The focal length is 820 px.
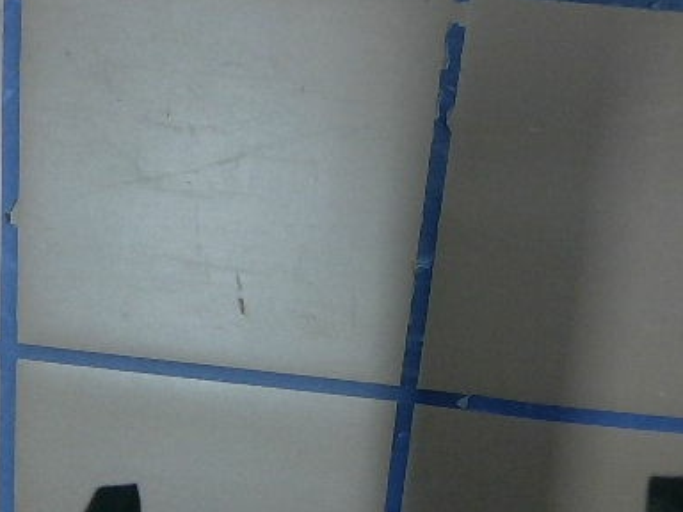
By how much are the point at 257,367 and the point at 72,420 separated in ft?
0.397

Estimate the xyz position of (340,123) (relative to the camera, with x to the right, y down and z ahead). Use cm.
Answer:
(0.0, -7.3, 44.9)

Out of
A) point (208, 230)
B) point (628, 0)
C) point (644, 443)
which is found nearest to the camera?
point (628, 0)

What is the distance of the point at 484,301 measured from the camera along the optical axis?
0.477m

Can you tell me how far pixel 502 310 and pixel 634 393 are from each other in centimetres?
9.3

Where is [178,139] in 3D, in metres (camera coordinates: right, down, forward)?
(-0.091, -0.065, 0.455)

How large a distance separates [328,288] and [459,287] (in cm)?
7.5

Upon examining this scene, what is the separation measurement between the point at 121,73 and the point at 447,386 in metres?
0.259

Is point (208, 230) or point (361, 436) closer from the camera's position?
point (208, 230)

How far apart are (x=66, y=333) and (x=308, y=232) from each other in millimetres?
159

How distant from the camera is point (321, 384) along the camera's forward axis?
19.55 inches

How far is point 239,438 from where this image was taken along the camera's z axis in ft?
1.671

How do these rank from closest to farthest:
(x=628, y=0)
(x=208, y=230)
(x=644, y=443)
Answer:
(x=628, y=0) < (x=208, y=230) < (x=644, y=443)

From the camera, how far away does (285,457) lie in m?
0.512

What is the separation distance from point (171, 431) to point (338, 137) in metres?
0.208

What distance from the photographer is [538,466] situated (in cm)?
50.8

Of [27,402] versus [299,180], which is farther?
[27,402]

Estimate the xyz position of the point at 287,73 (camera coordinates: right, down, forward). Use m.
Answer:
(-0.029, -0.099, 0.442)

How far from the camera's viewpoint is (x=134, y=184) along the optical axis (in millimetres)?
464

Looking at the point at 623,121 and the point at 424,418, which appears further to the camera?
the point at 424,418

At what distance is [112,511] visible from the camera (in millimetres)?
136

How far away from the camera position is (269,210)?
0.466 m

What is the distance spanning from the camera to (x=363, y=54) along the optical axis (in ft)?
1.435
